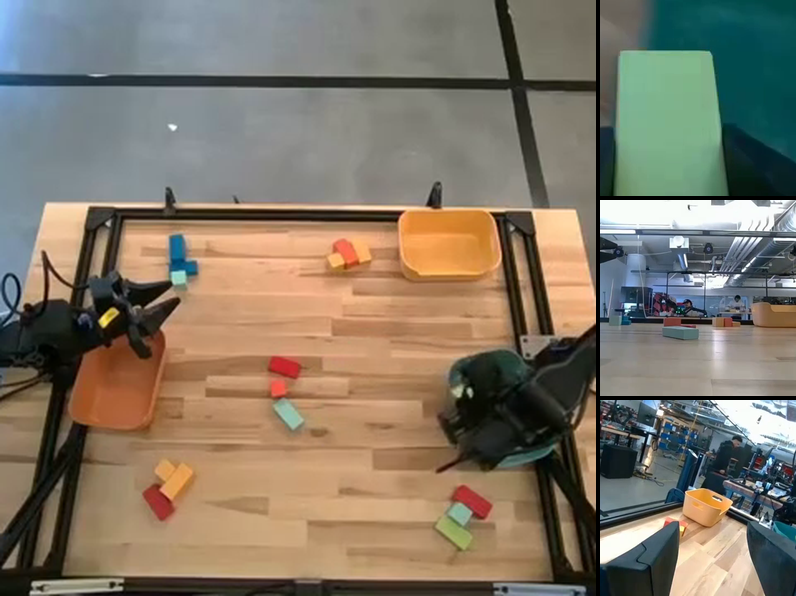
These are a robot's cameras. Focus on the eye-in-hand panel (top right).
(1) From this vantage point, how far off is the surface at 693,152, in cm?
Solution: ~9.3 cm
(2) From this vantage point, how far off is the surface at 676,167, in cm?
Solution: ~9.0 cm
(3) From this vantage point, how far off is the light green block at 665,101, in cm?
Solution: ~9.9 cm
